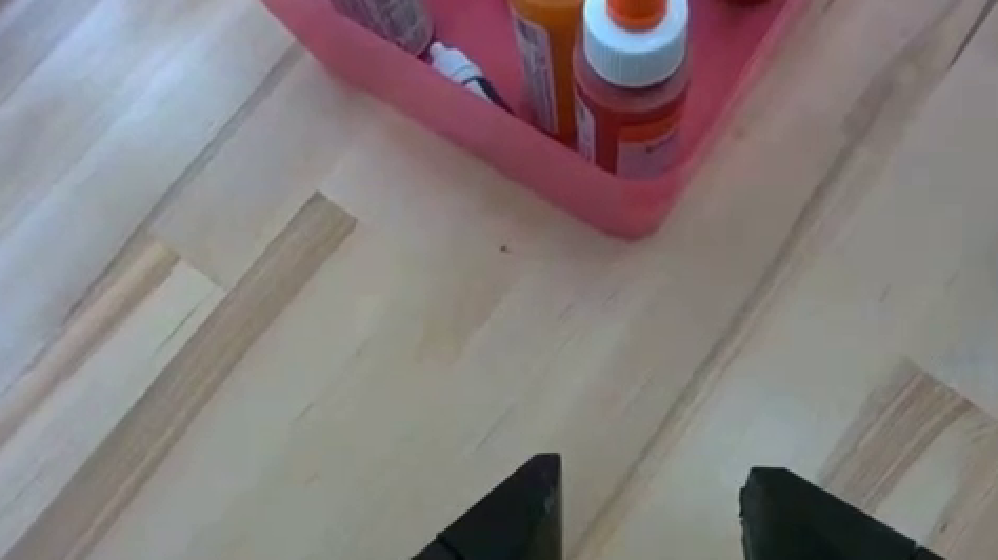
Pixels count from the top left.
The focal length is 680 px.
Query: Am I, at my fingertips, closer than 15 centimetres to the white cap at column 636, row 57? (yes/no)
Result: yes
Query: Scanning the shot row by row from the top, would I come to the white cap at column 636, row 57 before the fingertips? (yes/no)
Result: yes
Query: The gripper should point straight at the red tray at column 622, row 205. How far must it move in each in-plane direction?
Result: left by 0.2 centimetres, then up by 2.9 centimetres
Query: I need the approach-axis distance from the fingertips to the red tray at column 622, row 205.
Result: 13.4 centimetres
